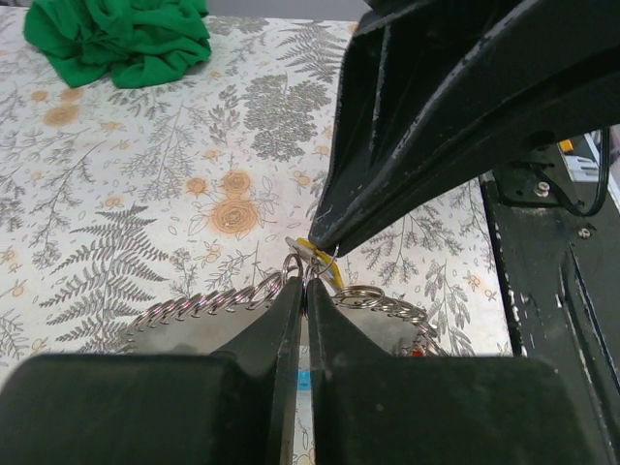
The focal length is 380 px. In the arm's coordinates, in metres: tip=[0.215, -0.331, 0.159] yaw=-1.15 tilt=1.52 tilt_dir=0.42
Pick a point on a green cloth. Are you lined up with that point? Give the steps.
Green cloth: pixel (145, 41)
Going straight down, the gripper lands at: (307, 387)
Offset right in the image ≈ -0.195 m
Offset up in the image ≈ 0.383 m
Image right, in the arm's axes = (cos(yaw), sin(yaw)) = (cos(-1.15), sin(-1.15)) = (0.408, -0.913)
Image up, in the arm's axes = (-sin(yaw), cos(yaw)) = (0.913, 0.408)
Move = offset right × image right + offset up × image up = -0.195 × (0.408, -0.913) + 0.383 × (0.913, 0.408) = (0.270, 0.334) m
Goal = tip + move = (0.215, -0.331) + (0.270, 0.334) = (0.485, 0.003) m
Length of the move = √(0.270² + 0.334²) = 0.429 m
Lined up (within 0.02 m)? 0.429 ≥ 0.02, so no
